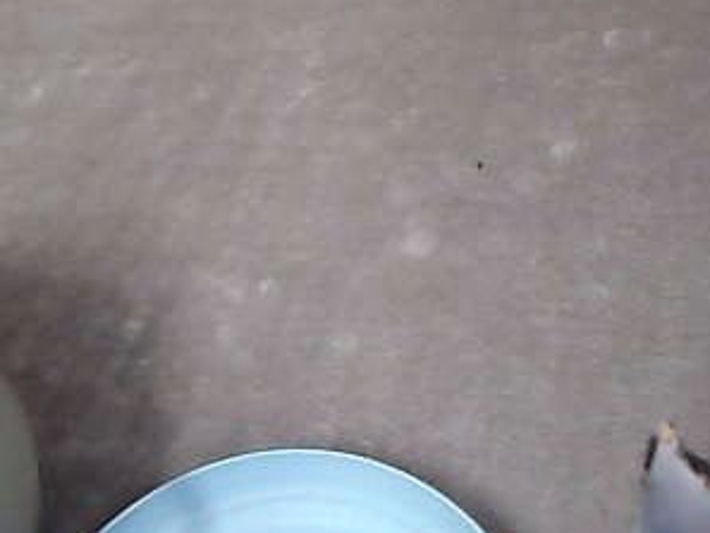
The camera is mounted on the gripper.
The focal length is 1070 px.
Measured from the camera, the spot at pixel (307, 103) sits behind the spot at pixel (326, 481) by 17.4cm.
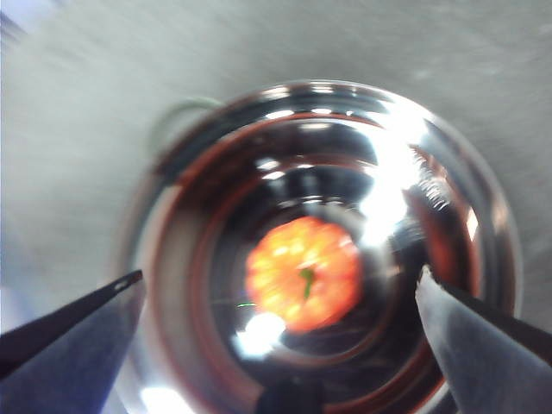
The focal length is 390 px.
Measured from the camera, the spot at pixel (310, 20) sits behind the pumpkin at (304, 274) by 18.8cm.
